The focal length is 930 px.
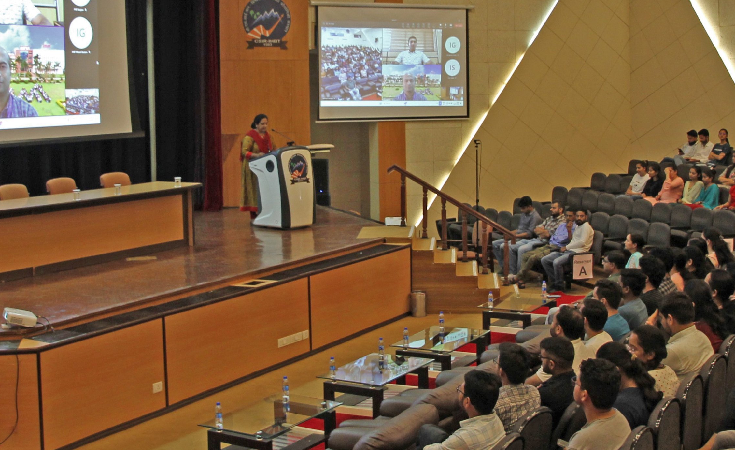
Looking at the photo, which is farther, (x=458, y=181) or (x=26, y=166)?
(x=458, y=181)

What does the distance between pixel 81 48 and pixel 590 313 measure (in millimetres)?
5518

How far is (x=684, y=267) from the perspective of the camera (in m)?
5.76

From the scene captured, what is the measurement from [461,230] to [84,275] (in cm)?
443

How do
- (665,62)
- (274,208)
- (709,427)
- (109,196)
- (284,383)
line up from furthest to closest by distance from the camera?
(665,62) → (274,208) → (109,196) → (284,383) → (709,427)

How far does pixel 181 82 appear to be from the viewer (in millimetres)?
10825

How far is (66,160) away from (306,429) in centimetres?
602

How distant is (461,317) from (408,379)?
3035 mm

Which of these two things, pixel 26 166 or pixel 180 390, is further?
pixel 26 166

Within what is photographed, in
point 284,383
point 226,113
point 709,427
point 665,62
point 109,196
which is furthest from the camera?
point 665,62

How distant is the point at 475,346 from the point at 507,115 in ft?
22.9

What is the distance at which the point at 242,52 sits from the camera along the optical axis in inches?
442

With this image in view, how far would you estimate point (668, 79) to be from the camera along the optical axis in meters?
13.3

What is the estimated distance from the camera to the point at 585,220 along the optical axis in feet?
30.8

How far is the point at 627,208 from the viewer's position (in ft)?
33.9

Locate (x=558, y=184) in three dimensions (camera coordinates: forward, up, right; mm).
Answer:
(13488, 588, 2787)

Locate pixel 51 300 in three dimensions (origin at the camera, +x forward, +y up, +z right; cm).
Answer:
(618, -48, -204)

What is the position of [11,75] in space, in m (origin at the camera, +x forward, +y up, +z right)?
(7.76, 1.23, -2.93)

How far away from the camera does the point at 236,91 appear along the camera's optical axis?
11.2 m

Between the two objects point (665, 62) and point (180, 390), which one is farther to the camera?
point (665, 62)

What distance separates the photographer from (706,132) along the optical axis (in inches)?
474

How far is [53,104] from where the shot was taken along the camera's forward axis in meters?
8.13

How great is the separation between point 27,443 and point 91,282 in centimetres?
162
